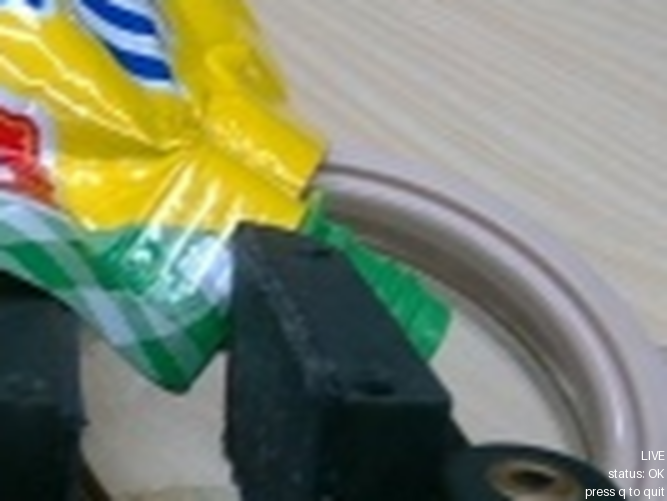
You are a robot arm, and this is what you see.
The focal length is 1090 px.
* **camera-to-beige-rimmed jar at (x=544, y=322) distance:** 143 mm.
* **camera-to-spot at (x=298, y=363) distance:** 78 mm.
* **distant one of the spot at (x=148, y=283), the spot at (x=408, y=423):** The spot at (x=148, y=283).
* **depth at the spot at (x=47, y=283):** 101 mm.
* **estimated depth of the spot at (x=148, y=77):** 126 mm.
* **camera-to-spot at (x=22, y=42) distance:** 116 mm.
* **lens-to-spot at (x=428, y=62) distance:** 342 mm.
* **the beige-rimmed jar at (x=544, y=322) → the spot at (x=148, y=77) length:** 57 mm.
